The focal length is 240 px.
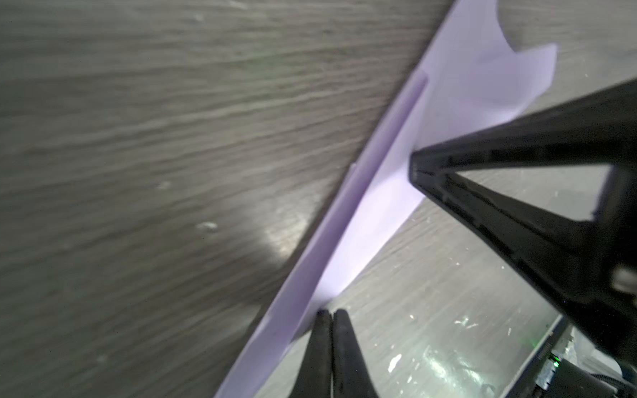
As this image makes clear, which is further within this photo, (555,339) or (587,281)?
(555,339)

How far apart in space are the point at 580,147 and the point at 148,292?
0.377 feet

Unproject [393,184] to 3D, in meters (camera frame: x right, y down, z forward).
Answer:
(0.033, -0.006, 0.102)

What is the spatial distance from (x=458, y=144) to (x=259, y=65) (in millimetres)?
70

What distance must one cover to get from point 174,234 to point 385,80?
8.3cm

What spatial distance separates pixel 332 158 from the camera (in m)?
0.09

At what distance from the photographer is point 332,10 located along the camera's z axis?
71mm

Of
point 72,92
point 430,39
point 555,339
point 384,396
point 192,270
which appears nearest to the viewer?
point 72,92

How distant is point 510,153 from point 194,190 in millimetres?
91

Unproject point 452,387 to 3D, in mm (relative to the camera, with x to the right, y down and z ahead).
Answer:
(109, 143, 196)

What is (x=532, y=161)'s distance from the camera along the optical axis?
0.06 meters

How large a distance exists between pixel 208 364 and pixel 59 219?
57 mm

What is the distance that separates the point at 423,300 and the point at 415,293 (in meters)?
0.01

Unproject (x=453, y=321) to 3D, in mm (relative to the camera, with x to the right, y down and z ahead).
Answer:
(95, 80, 168)

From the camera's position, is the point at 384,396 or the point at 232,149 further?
the point at 384,396

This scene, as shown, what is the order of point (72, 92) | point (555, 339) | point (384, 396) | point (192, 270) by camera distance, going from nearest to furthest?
point (72, 92) < point (192, 270) < point (384, 396) < point (555, 339)

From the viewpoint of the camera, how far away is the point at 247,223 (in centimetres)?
7.6

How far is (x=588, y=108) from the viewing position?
0.06 metres

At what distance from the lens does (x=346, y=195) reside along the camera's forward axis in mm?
91

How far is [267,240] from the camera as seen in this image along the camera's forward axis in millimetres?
81

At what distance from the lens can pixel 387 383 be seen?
0.469ft

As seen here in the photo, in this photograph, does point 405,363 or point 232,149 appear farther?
point 405,363

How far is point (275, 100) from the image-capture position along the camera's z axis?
7.0cm
